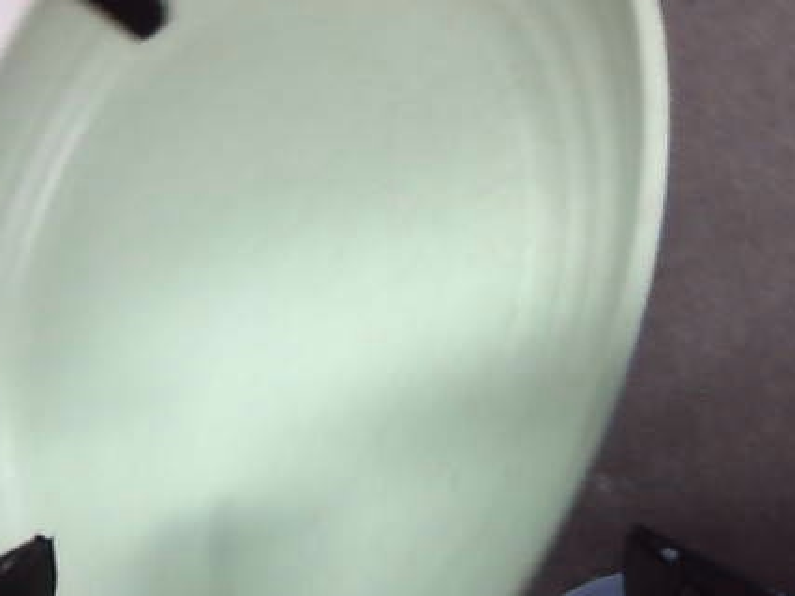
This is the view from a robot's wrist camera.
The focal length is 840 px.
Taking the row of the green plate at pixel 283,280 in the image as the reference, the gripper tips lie below it.
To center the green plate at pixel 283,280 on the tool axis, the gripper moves 1.5cm left and 2.2cm up.
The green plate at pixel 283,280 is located 10.2cm from the end effector's fingertips.
